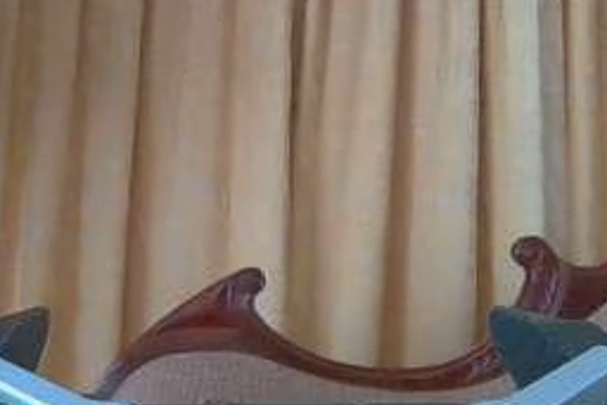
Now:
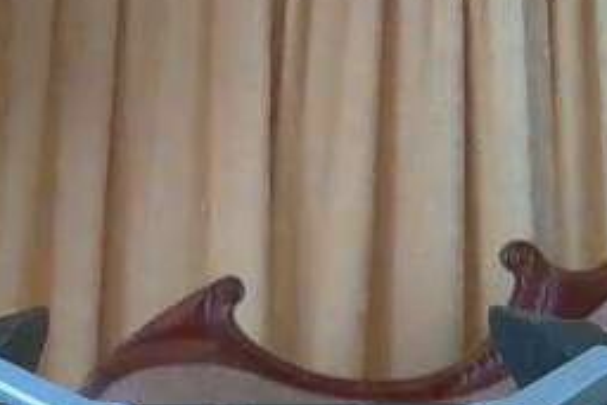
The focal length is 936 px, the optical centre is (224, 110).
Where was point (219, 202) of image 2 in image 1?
[239, 195]
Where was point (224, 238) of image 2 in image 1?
[244, 229]
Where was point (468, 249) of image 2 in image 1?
[481, 243]
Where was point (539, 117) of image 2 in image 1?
[552, 116]
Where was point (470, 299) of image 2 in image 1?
[482, 292]
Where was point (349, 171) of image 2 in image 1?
[366, 167]
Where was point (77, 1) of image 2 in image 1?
out of view
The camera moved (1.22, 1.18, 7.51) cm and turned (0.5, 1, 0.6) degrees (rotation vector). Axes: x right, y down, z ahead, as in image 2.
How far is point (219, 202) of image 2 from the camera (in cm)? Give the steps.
Same point in image 1: (239, 195)
Lens distortion: small
Corrected for the turn = (239, 195) rotated by (-0.5, -1, -0.6) degrees = (224, 203)
Parallax in x = 224 - 219 = 5 px, too small to triangulate
Depth: about 231.1 cm
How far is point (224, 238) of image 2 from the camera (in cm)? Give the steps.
Same point in image 1: (244, 229)
Lens distortion: small
Corrected for the turn = (244, 229) rotated by (-0.5, -1, -0.6) degrees = (229, 237)
Parallax in x = 229 - 224 = 5 px, too small to triangulate
Depth: about 229.6 cm
